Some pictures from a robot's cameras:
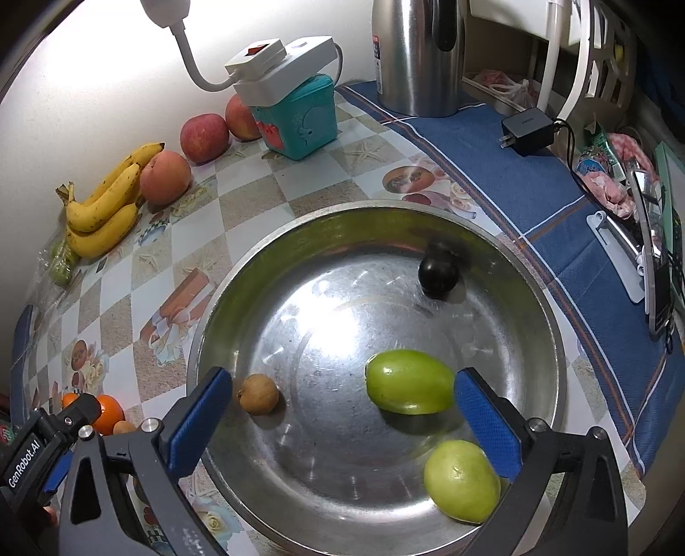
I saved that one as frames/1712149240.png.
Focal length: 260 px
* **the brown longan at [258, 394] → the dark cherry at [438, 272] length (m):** 0.13
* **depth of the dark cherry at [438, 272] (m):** 0.16
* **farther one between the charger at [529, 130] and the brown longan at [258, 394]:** charger
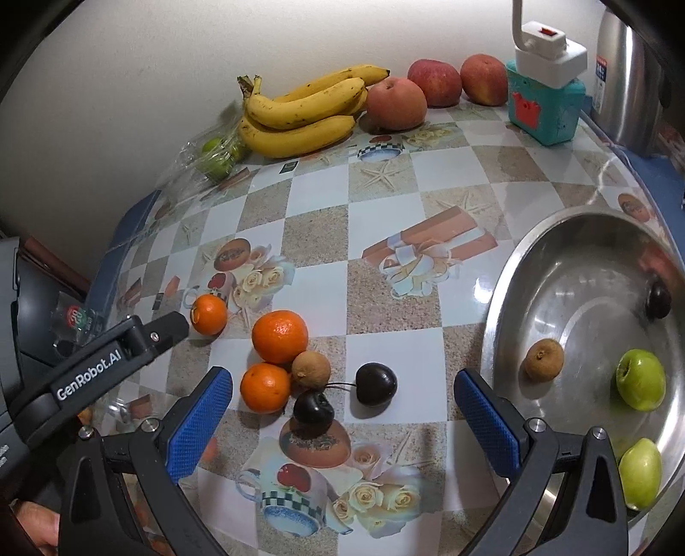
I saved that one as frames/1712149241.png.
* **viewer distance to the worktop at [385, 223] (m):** 0.21
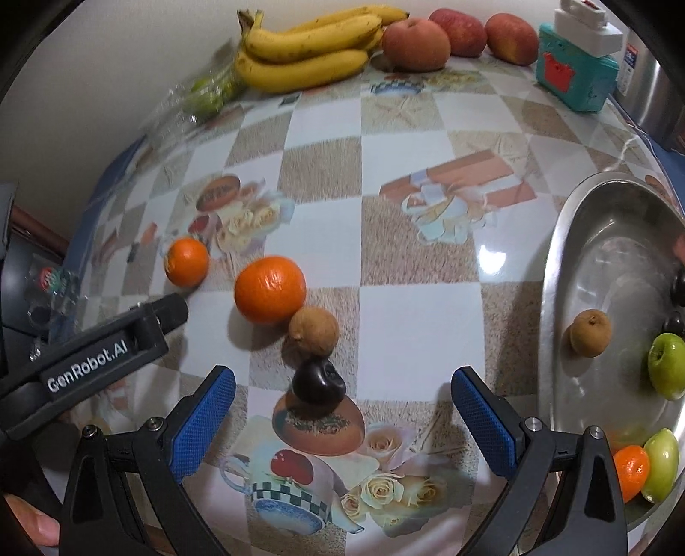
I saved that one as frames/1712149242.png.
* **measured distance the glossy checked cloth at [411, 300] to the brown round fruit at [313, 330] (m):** 0.05
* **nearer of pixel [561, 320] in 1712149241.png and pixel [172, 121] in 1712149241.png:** pixel [561, 320] in 1712149241.png
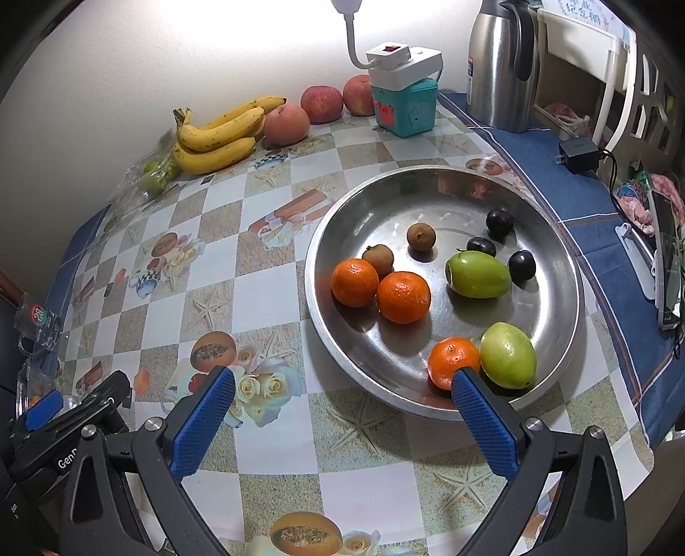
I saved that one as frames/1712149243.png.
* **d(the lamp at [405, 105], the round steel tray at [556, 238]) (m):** 0.25
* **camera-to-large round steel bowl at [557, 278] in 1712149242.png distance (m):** 0.09
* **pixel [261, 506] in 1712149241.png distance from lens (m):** 0.14
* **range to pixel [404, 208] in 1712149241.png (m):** 0.21
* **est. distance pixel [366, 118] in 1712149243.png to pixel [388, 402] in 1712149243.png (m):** 0.43
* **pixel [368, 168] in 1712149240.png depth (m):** 0.24
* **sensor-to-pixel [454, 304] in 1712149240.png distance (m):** 0.17
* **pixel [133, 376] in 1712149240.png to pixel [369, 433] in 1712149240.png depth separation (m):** 0.03
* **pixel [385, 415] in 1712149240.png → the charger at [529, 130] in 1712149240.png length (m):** 0.34
